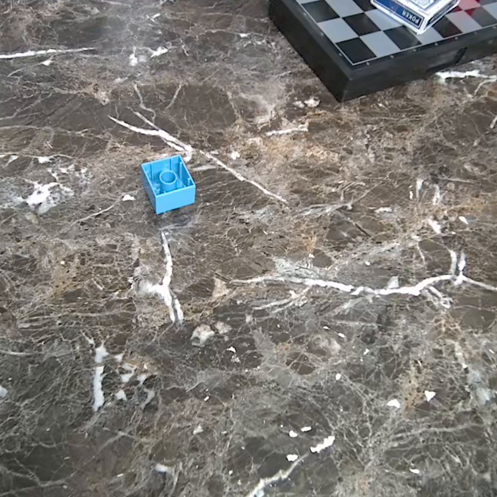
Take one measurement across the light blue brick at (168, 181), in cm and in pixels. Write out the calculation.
True span ~ 4.1 cm
Opposite edges: (161, 158), (177, 209)
Span in the image = sqrt((177 - 161)**2 + (209 - 158)**2) = 53 px
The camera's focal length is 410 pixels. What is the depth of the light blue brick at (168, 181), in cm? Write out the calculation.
Distance = focal length * true span / span in the image = 410 * 4.1 / 53 = 31.7 cm
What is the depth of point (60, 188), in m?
0.320
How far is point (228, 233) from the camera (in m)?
0.324
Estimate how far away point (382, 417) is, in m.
0.275
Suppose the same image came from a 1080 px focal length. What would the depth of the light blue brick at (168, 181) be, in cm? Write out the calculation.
Distance = focal length * true span / span in the image = 1080 * 4.1 / 53 = 83.5 cm
